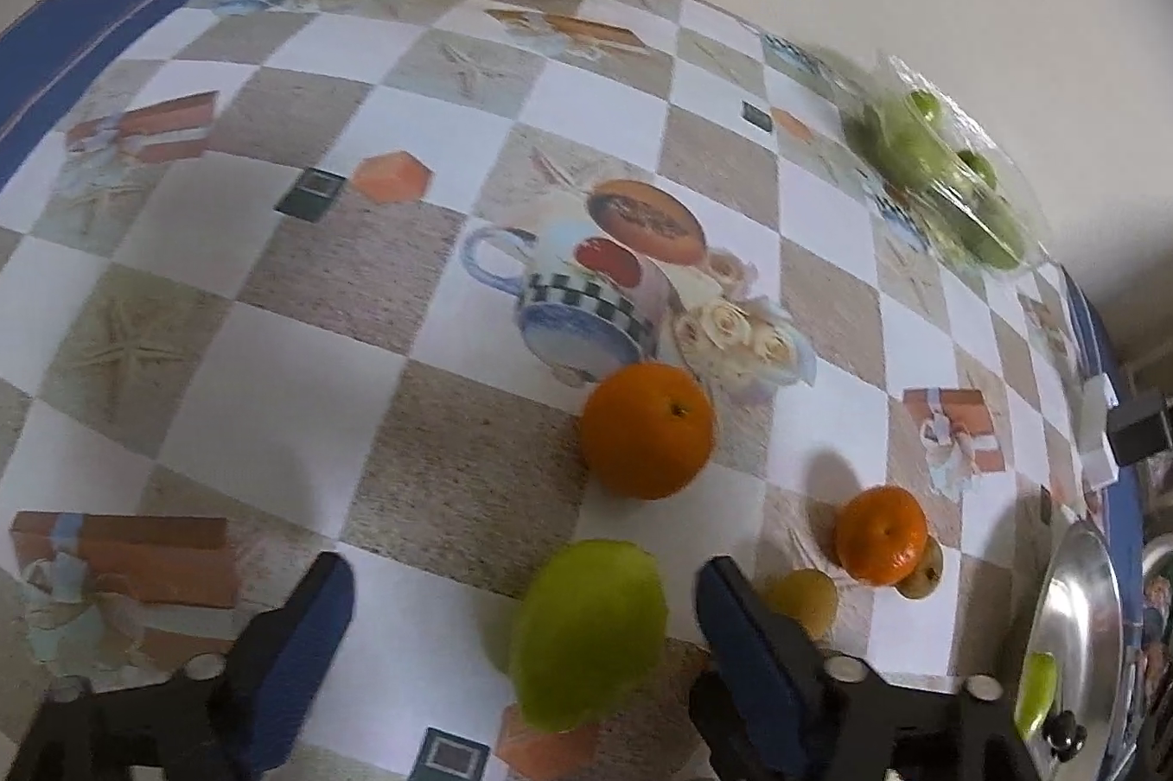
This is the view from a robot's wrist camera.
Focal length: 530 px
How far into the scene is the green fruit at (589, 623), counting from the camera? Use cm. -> 11.8 cm from the camera.
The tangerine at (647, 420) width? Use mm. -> It's about 40 mm across.
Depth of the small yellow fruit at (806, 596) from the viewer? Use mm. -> I'd say 146 mm.
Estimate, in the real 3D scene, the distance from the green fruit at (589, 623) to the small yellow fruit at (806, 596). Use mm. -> That's roughly 81 mm.
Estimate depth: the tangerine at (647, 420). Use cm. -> Maybe 14.0 cm.
